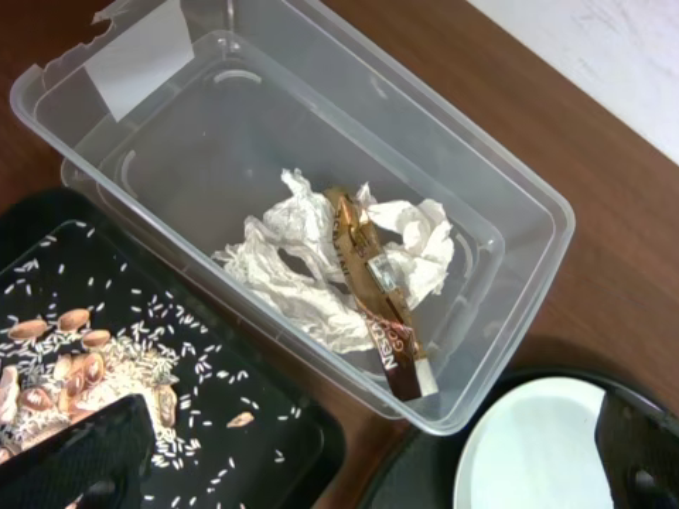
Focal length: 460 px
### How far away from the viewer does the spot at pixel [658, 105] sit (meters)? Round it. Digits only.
0.44

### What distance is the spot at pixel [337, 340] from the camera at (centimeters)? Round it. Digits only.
34

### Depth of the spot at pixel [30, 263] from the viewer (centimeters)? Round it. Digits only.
34

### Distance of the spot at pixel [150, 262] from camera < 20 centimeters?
nope

